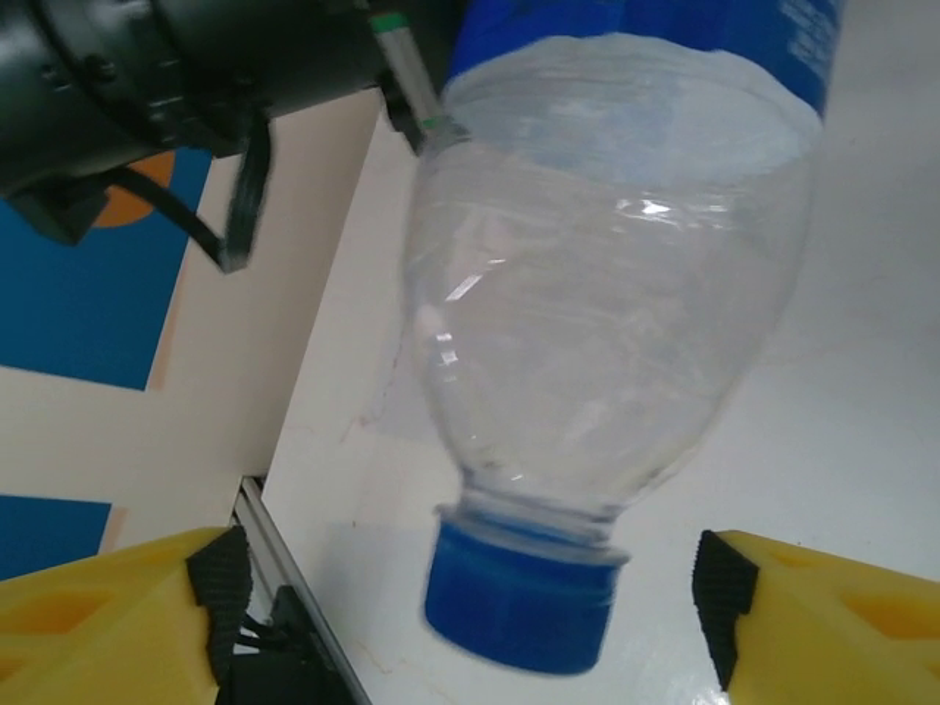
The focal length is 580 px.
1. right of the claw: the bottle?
yes
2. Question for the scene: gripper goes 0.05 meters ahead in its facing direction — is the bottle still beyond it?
no
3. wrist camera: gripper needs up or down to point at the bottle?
up
